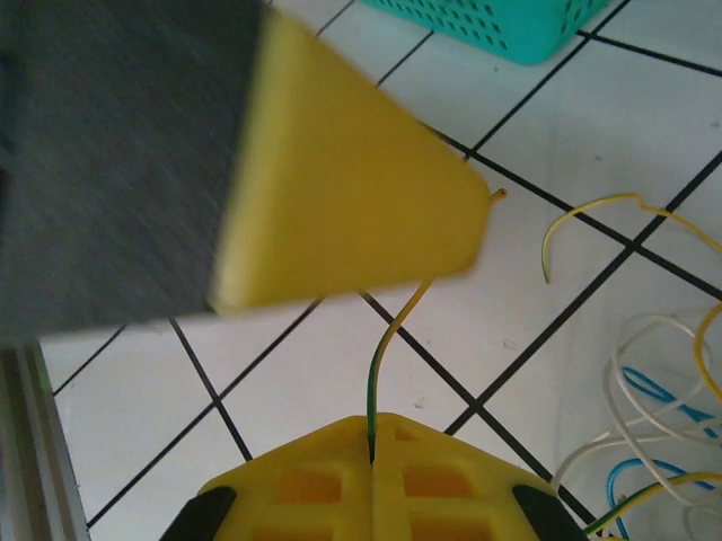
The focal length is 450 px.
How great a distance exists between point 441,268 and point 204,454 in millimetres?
216

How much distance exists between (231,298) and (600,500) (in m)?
0.173

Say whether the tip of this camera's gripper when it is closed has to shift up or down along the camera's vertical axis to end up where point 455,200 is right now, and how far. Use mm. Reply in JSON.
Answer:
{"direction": "up", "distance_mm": 45}

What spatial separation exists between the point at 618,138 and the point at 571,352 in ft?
0.377

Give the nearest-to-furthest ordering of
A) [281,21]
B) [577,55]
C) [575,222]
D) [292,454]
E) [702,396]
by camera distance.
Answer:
[281,21], [292,454], [702,396], [575,222], [577,55]

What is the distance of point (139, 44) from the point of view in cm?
4.9

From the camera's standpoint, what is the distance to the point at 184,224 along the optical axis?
49 millimetres

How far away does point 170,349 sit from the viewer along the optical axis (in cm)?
27.8

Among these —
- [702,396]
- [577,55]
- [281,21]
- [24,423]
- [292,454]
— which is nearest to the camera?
[281,21]

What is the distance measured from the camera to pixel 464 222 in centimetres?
6.7

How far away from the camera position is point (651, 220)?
19.9 cm

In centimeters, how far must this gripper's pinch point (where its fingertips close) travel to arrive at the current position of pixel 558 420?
11.8

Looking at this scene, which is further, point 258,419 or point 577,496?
point 258,419

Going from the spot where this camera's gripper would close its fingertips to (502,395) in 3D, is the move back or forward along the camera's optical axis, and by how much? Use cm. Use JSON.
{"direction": "forward", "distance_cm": 9.8}

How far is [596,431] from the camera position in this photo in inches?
6.78

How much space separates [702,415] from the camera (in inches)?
6.35

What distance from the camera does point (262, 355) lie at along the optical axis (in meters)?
0.249

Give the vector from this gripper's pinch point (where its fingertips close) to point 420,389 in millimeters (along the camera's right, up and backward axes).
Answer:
(26, -19, -113)

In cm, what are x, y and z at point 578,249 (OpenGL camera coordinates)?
(10.1, 1.2, -20.6)

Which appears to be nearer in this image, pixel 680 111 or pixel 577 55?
pixel 680 111

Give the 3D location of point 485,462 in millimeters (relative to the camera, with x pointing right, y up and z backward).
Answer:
(20, -29, -69)

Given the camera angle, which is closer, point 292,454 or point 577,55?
point 292,454

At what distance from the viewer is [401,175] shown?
0.056 metres

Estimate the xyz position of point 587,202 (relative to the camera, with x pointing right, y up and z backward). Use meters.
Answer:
(0.110, 0.035, -0.214)

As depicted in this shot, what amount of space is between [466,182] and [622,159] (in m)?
0.194

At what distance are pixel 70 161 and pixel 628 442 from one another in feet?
0.622

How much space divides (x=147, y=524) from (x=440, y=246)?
246mm
